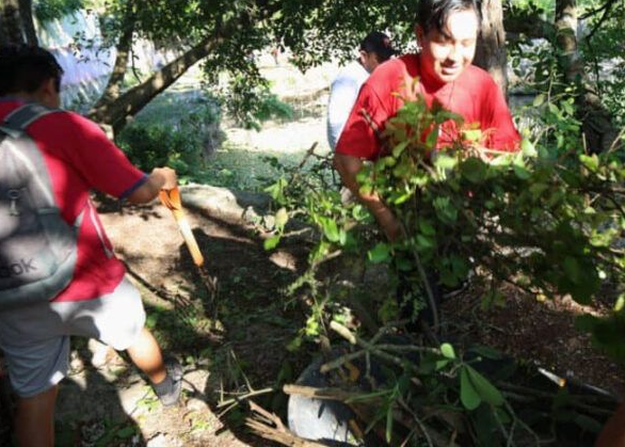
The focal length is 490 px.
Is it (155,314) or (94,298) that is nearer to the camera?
(94,298)

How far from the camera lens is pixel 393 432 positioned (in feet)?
6.91

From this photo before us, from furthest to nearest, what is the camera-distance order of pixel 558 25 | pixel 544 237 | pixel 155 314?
pixel 558 25 → pixel 155 314 → pixel 544 237

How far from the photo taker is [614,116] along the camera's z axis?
585 centimetres

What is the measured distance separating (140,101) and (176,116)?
351 inches

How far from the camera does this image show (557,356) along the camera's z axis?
295 cm

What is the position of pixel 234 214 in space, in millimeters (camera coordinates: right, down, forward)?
(-865, -89, 5980)

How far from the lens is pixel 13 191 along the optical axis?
78.9 inches

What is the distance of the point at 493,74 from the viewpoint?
10.4ft

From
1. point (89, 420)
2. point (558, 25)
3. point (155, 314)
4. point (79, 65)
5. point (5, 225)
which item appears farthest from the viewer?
point (79, 65)

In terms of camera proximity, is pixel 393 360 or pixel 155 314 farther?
pixel 155 314

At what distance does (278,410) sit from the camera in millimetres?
2898

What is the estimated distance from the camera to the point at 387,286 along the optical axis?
2.32 meters

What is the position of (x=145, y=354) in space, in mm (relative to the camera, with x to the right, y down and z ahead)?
(-856, 699, 2756)

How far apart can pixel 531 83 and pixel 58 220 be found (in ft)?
14.0

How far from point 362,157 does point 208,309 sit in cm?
240

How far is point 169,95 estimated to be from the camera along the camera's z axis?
68.1ft

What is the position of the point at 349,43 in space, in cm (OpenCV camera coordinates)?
(54, -243, 678)

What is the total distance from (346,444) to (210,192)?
4.66 meters

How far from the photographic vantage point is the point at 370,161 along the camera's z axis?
2126 mm

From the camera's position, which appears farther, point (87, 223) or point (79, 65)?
point (79, 65)

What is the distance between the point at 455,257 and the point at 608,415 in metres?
0.86

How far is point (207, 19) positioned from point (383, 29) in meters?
2.07
